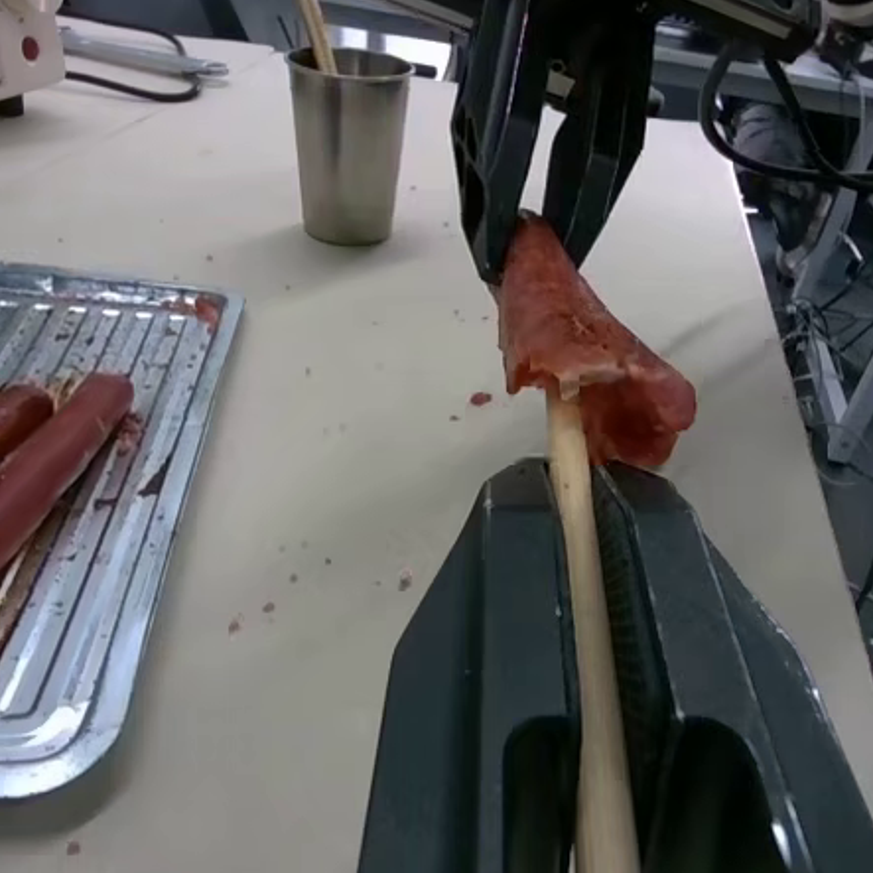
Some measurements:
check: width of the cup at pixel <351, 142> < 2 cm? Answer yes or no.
no
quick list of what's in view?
sausages, metal tray, metal cup, wooden sticks, two black grippers, cables
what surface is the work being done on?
An off-white tabletop with some reddish crumbs scattered on it.
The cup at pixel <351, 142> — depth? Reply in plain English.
I'd say 38.1 cm.
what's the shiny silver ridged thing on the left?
It's a metal tray with a grooved bottom.
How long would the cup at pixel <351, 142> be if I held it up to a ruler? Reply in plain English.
It's 10.1 cm long.
